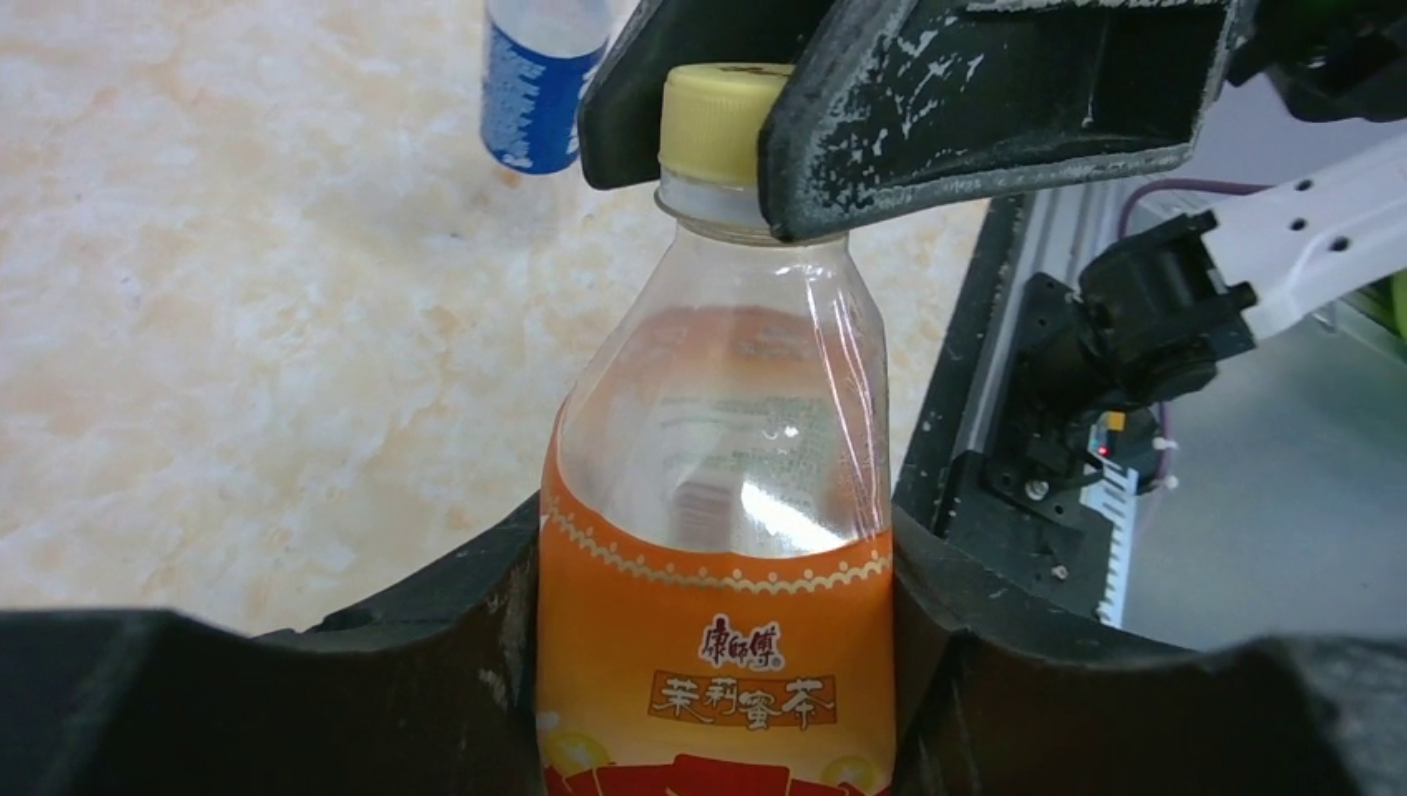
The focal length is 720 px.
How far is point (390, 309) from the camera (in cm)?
38.7
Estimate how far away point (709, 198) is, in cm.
9.2
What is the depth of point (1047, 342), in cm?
48.1
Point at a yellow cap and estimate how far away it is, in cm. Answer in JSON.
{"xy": [720, 95], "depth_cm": 8.6}
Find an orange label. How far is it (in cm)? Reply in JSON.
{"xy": [715, 654], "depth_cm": 8.7}
